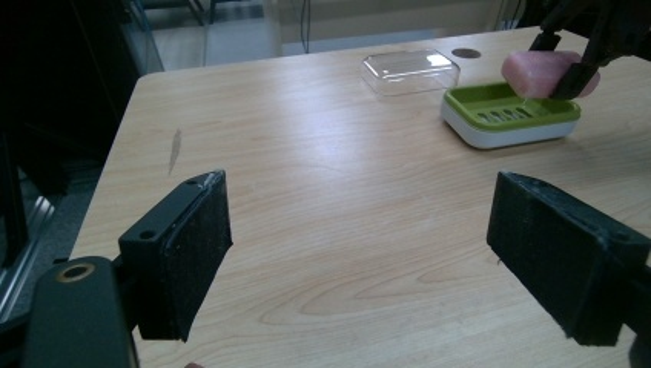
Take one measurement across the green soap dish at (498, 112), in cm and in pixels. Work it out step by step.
Real span: about 13.7 cm
Edge pixels: (447, 121), (576, 105)
Span in pixels = sqrt((576 - 447)^2 + (121 - 105)^2) = 130 px
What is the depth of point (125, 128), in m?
0.427
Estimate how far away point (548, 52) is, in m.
0.340
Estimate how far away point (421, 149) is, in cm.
37.0
